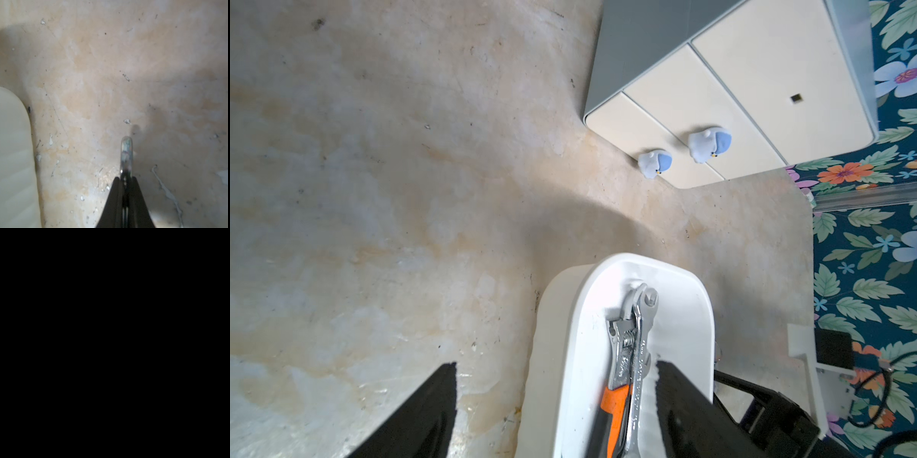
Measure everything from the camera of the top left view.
I need to know: is the spot at pixel column 129, row 198 nearer the camera than the spot at pixel column 110, row 171 is? Reply YES or NO. Answer: YES
Along the viewing direction, how far away is the spot at pixel column 213, row 10? Use millimetres. Digits only. Answer: 76
I need the actual distance from the table near column 191, row 79 to the wrench near column 126, row 154, not the on-screen one. Use millimetres. Digits only. Answer: 64
Compute the depth of the table near column 191, row 79 in camera coordinates. Use millimetres. Digits only. Answer: 81
depth of the wrench near column 126, row 154
Use millimetres. Digits only. Answer: 91
